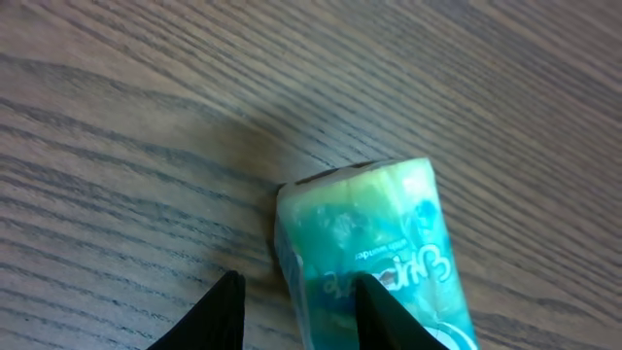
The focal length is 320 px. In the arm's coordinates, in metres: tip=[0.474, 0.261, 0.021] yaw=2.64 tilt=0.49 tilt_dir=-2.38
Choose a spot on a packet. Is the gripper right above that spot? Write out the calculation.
Packet: at (390, 233)
Spot straight below the gripper: (307, 289)
Error right in the image ≈ 0.023 m
Error up in the image ≈ 0.017 m
Image right, in the arm's axes = (cos(yaw), sin(yaw)) = (cos(2.64), sin(2.64)) = (-0.877, 0.481)
Image up, in the arm's axes = (-sin(yaw), cos(yaw)) = (-0.481, -0.877)
Move = error right × image right + error up × image up = 0.023 × (-0.877, 0.481) + 0.017 × (-0.481, -0.877) = (-0.028, -0.004) m
New position = tip + move = (0.474, 0.261) + (-0.028, -0.004) = (0.446, 0.257) m
Distance to move = √((-0.028)² + (-0.004)²) = 0.028 m
Lined up (within 0.02 m)? 0.028 ≥ 0.02, so no
